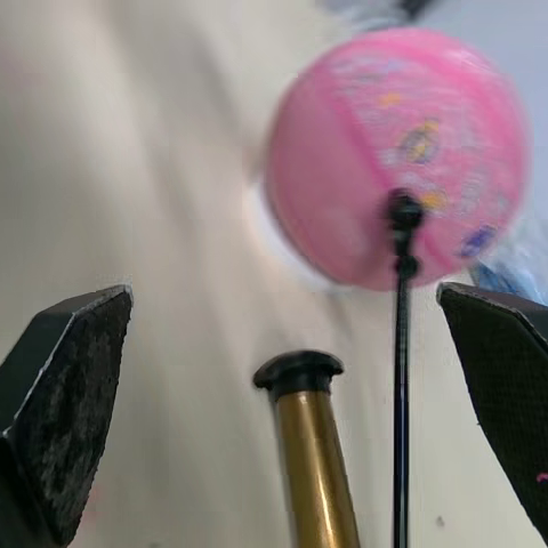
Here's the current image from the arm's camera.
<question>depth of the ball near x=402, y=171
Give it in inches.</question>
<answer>9.4 inches</answer>
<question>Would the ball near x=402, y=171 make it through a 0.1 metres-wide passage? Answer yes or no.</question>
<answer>no</answer>
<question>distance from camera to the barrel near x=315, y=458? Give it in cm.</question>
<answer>22.7 centimetres</answer>
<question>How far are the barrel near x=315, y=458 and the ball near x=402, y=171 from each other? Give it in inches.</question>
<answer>6.1 inches</answer>
